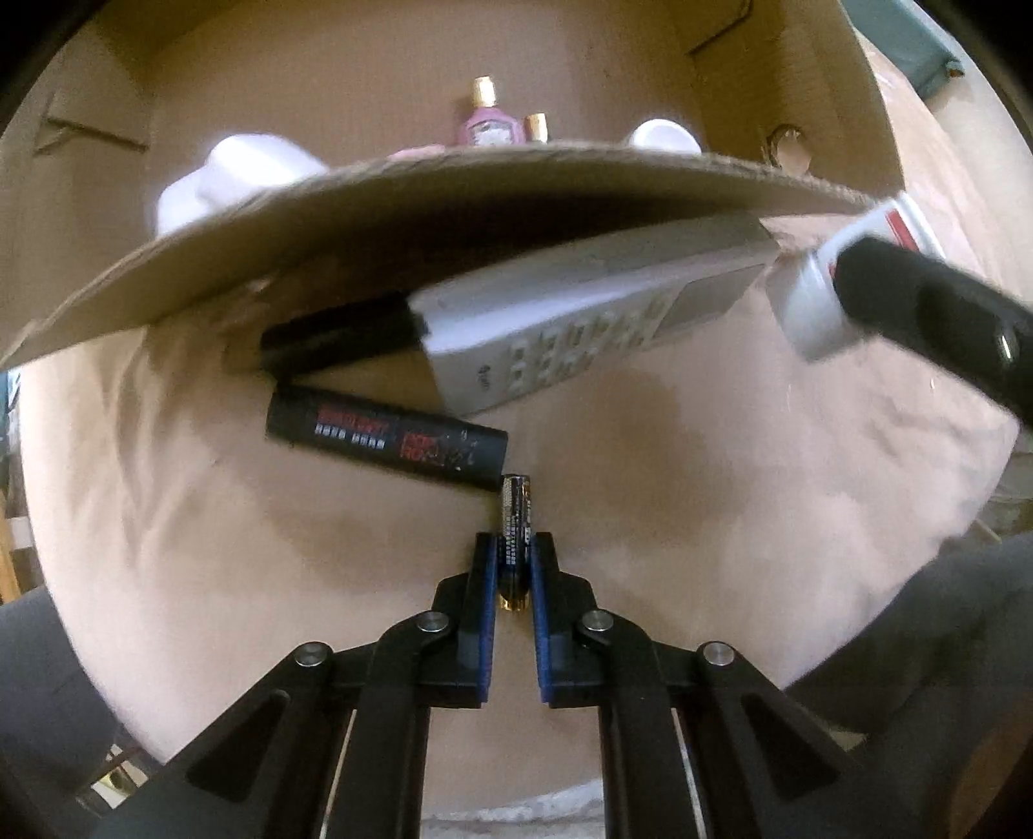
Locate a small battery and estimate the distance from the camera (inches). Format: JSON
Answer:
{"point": [515, 523], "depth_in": 4.5}
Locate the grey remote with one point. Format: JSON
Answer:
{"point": [580, 330]}
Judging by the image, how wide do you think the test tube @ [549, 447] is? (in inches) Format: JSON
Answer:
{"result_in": null}
